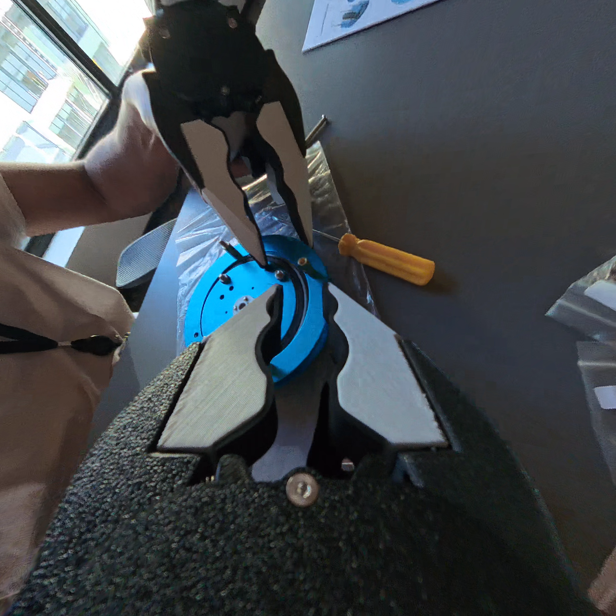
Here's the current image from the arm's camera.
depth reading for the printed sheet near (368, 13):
31.3 cm
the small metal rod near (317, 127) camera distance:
27.6 cm
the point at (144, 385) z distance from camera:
24.4 cm
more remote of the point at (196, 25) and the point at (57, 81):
the point at (57, 81)
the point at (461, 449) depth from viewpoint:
6.2 cm
